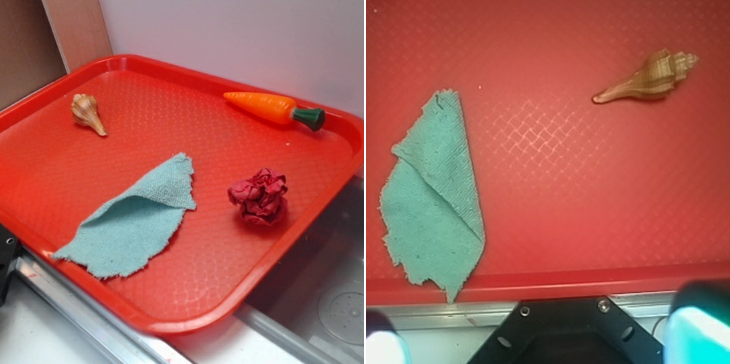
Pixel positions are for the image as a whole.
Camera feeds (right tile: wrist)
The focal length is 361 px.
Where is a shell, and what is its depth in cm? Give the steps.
Pixel: (648, 77)
Endpoints: (639, 70), (659, 98)
Size in the image = sqrt((659 - 639)**2 + (98 - 70)**2) = 34 px
Real size ~ 2.8 cm
Depth = focal length * real size / size in the image = 361 * 2.8 / 34 = 29.7 cm
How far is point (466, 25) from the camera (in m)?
0.300
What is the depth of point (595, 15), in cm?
30.3
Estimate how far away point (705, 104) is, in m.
0.301
